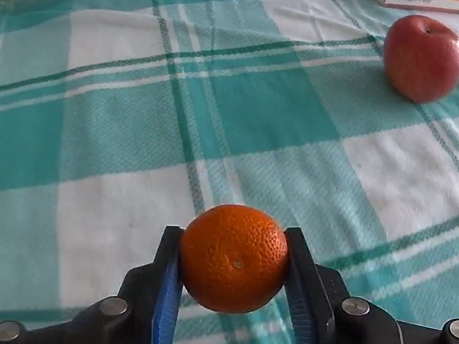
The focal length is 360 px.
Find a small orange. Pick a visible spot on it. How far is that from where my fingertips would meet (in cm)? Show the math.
Where the fingertips would meet: pixel (230, 238), depth ≈ 13.1 cm
Small orange: pixel (233, 249), depth ≈ 9.7 cm
Forward = object depth − fingertip depth = 9.7 − 13.1 = -3.4 cm
Right of the fingertips ≈ 0.1 cm
Down from the fingertips ≈ -0.6 cm
Total distance = √(forward² + right² + down²) = √((-3.4)² + 0.1² + (-0.6)²) = 3.5 cm
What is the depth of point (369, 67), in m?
0.27
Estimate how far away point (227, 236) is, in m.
0.10
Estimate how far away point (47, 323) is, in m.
0.15
